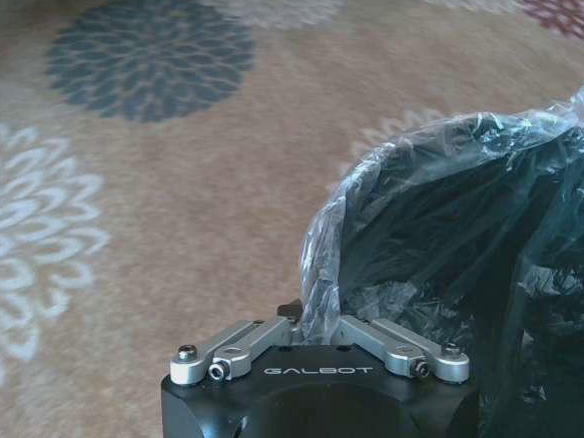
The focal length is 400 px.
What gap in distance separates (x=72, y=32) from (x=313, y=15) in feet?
1.56

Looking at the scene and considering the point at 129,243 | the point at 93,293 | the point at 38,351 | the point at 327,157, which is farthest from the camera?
the point at 327,157

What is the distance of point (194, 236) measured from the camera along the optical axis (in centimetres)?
53.4

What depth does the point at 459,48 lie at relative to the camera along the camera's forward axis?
0.81 meters

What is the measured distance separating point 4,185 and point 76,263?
0.17 m

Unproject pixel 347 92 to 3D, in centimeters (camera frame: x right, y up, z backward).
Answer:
(9.9, 22.7, -71.3)

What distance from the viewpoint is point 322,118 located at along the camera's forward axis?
0.67m

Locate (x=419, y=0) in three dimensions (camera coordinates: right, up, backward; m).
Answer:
(0.289, 0.497, -0.899)

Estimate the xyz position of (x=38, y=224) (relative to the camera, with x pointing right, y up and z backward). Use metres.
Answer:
(-0.341, -0.007, -0.522)

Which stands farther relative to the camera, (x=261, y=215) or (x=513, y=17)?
(x=513, y=17)

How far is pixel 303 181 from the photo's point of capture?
0.60 meters

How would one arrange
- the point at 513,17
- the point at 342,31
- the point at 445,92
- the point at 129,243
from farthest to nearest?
the point at 513,17, the point at 342,31, the point at 445,92, the point at 129,243

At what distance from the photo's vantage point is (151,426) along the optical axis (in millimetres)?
411

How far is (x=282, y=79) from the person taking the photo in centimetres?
71.8

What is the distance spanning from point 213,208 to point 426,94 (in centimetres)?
45.1

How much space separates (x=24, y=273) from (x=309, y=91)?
20.42 inches

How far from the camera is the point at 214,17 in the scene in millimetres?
800

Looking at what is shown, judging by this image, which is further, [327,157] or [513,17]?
[513,17]

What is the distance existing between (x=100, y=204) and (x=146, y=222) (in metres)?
0.07

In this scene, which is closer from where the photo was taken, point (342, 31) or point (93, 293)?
point (93, 293)

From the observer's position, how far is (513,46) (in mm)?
835

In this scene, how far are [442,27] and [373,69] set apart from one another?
231 millimetres

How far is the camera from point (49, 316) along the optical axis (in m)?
0.46
